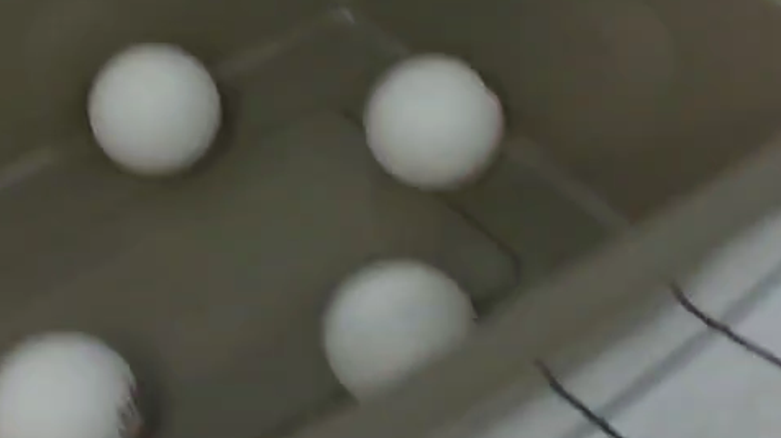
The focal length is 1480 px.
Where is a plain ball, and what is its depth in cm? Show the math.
Location: (435, 115)
Edge pixels: (385, 75), (481, 172)
Apparent size = √((481 - 385)² + (172 - 75)²) = 136 px
Physical size ≈ 4.5 cm
Depth = focal length × physical size / apparent size = 1480 × 4.5 / 136 = 49.0 cm
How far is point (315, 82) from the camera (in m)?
0.523
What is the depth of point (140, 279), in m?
0.471
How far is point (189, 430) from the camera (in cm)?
43.7
